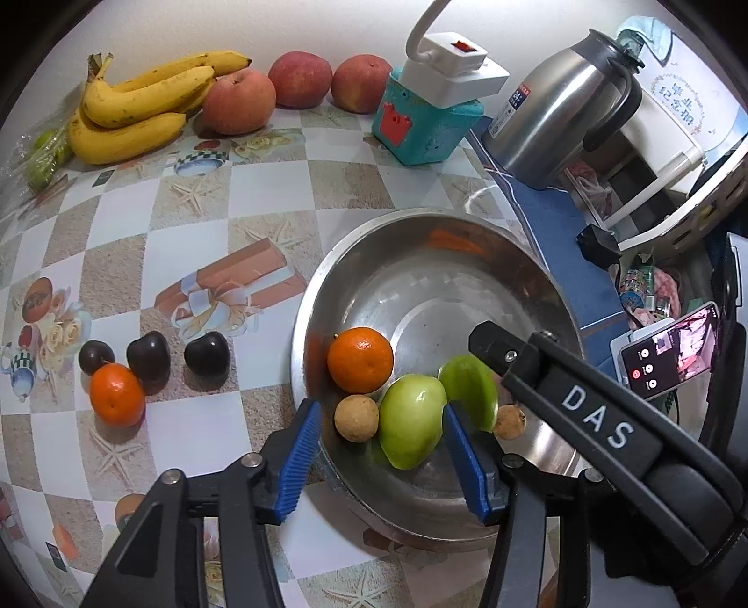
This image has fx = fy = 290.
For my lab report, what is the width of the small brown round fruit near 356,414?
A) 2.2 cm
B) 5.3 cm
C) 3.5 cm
A
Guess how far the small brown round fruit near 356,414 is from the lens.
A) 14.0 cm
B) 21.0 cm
A
